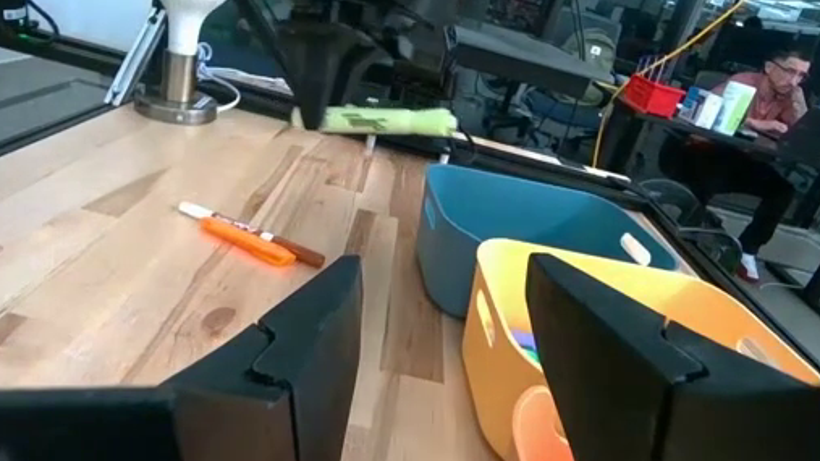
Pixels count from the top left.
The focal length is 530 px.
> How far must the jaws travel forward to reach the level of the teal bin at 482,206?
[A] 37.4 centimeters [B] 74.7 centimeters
A
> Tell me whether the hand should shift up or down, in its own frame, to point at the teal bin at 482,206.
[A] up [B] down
B
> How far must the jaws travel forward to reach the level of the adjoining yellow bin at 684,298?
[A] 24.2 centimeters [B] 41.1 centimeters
A
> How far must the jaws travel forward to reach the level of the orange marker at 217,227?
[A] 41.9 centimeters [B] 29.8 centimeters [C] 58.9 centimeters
B
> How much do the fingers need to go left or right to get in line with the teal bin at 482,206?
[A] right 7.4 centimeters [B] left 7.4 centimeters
A
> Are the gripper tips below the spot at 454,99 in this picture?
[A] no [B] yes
B
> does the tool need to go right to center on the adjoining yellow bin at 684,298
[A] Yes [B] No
A
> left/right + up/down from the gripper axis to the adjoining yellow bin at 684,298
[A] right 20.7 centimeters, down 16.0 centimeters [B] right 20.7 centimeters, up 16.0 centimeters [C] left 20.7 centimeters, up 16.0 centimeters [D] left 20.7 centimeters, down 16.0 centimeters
A
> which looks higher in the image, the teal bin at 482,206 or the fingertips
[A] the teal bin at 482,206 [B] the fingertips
A
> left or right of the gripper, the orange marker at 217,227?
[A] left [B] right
A
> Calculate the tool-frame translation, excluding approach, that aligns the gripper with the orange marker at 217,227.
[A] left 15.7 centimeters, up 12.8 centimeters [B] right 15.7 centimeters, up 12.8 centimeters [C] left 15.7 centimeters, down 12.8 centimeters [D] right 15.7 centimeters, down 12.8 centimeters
C
